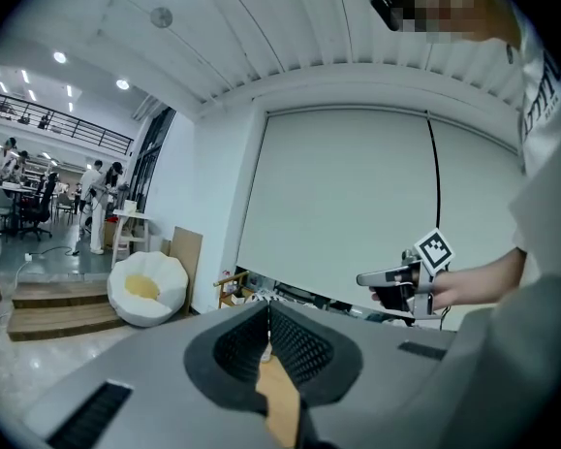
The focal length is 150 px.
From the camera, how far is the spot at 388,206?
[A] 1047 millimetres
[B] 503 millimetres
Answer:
A
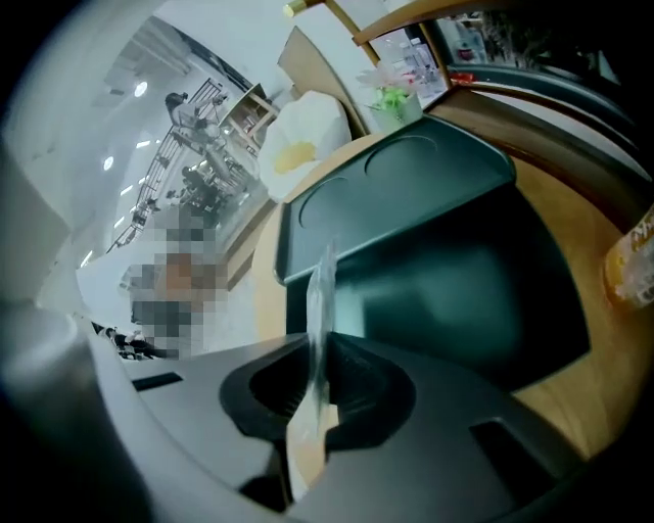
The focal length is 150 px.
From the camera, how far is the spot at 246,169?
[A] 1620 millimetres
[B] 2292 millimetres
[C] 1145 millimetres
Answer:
A
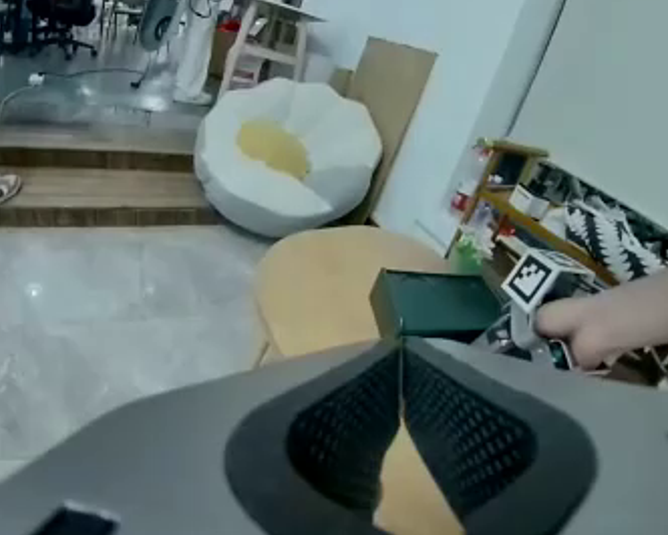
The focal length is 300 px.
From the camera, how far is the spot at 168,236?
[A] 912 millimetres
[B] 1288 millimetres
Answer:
B
